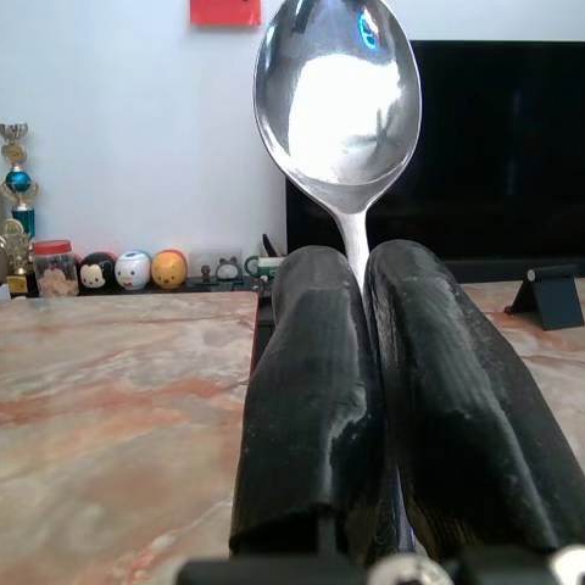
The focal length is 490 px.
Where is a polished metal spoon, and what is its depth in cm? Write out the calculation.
Position in the image: (336, 76)
Edge pixels: (265, 143), (416, 143)
Size in pixels = 416 − 265 = 151 px
Physical size ≈ 3.7 cm
Distance = focal length × physical size / size in pixels = 490 × 3.7 / 151 = 12.0 cm
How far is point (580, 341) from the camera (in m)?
0.62
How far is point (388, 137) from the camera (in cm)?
11.6
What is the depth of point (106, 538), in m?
0.32
